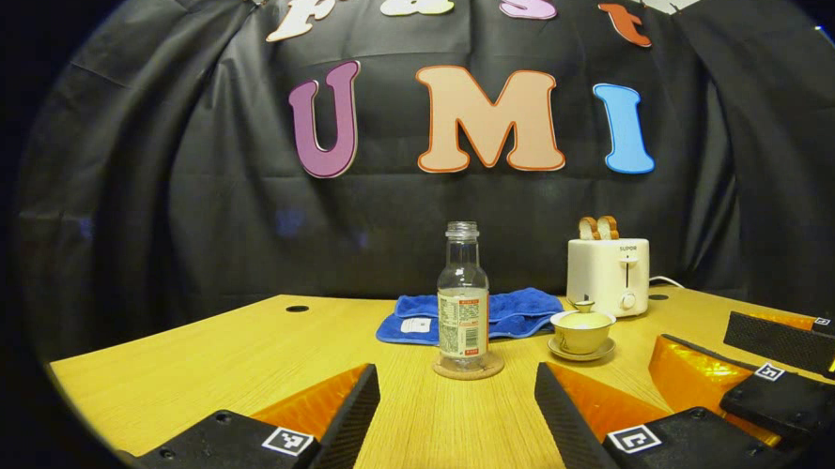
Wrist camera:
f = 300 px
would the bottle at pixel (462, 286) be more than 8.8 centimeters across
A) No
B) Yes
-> A) No
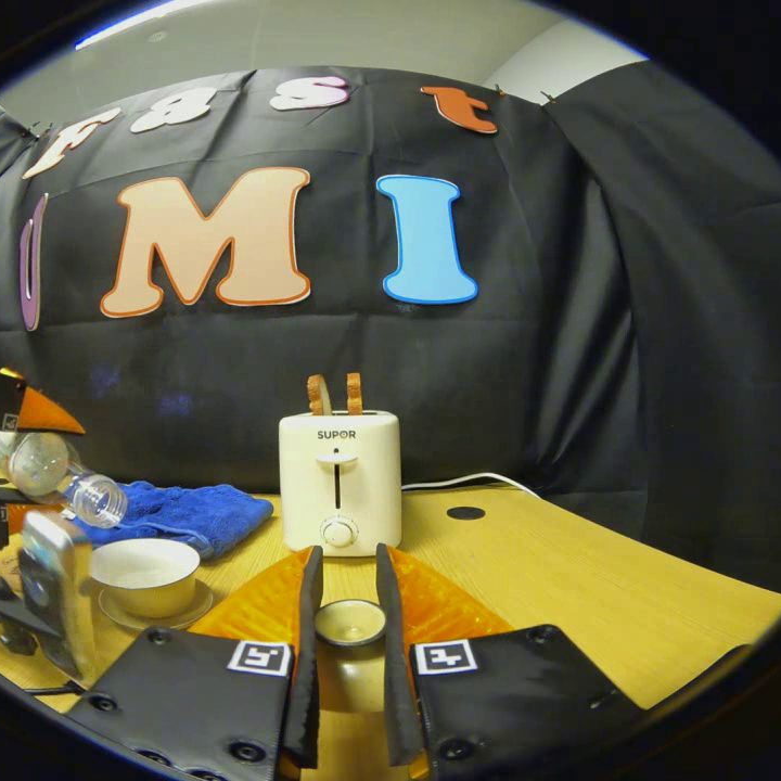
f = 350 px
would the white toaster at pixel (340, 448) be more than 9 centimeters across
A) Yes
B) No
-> A) Yes
